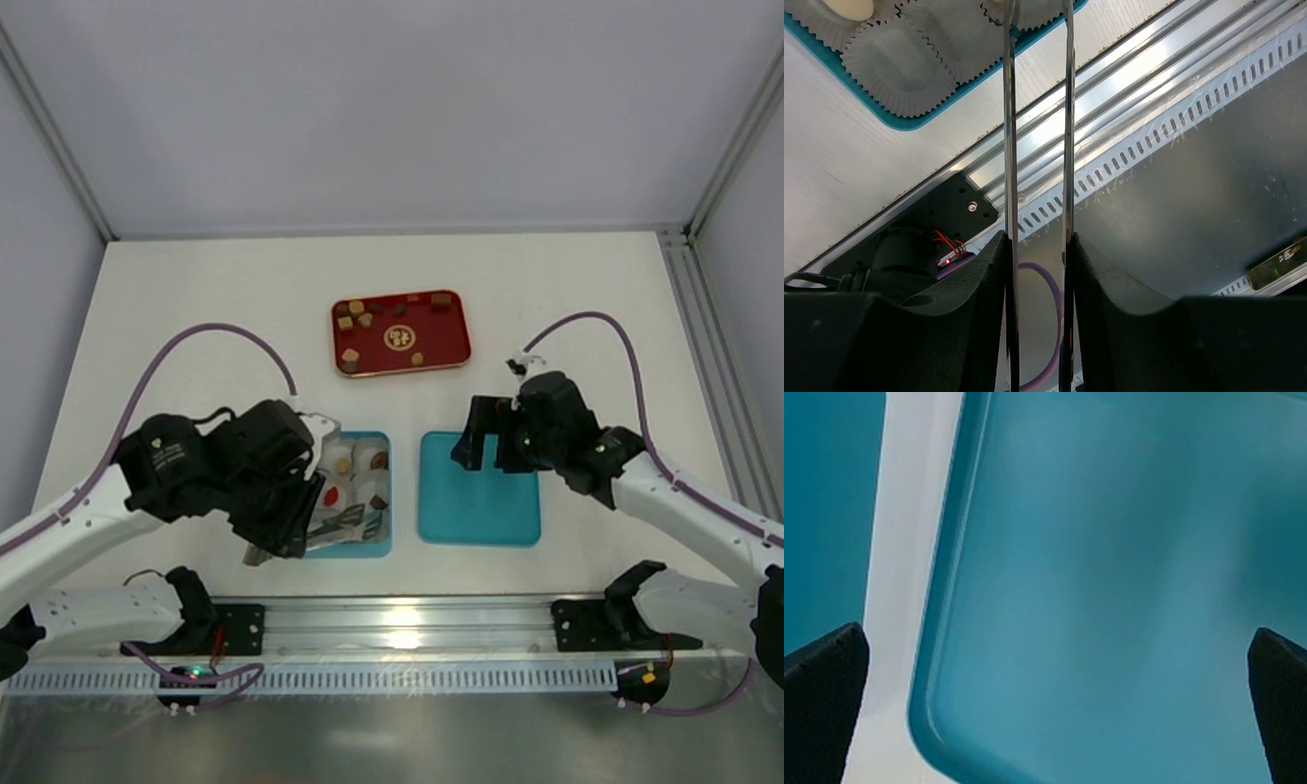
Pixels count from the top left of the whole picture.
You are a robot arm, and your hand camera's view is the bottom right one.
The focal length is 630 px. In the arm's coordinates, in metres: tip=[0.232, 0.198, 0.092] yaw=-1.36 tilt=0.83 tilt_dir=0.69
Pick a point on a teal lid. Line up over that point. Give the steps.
Teal lid: pixel (1225, 584)
Spot straight below the gripper: (1163, 588)
Error right in the image ≈ 0.021 m
Error up in the image ≈ 0.004 m
Image right, in the arm's axes = (cos(yaw), sin(yaw)) = (cos(-1.36), sin(-1.36)) = (0.209, -0.978)
Image up, in the arm's axes = (-sin(yaw), cos(yaw)) = (0.978, 0.209)
Move = error right × image right + error up × image up = 0.021 × (0.209, -0.978) + 0.004 × (0.978, 0.209) = (0.008, -0.020) m
Target = tip + move = (0.232, 0.198) + (0.008, -0.020) = (0.240, 0.178) m
Length of the move = √(0.008² + (-0.020)²) = 0.022 m
Lined up before the move (within 0.02 m)? 0.022 ≥ 0.02, so no
